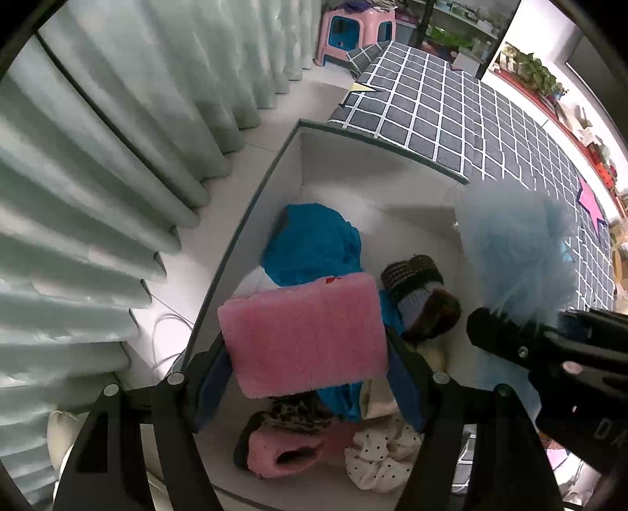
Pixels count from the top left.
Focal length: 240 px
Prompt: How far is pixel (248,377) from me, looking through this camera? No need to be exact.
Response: About 9 centimeters.

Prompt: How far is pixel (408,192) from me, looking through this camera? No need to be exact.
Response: About 20 centimeters.

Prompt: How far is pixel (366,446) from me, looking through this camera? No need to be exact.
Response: About 15 centimeters.

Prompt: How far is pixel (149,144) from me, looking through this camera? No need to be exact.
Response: About 46 centimeters.

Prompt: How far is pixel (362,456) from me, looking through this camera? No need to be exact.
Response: About 15 centimeters.

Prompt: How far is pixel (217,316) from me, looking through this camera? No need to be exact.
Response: About 15 centimeters.

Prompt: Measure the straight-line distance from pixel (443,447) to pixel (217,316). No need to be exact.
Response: About 14 centimeters.

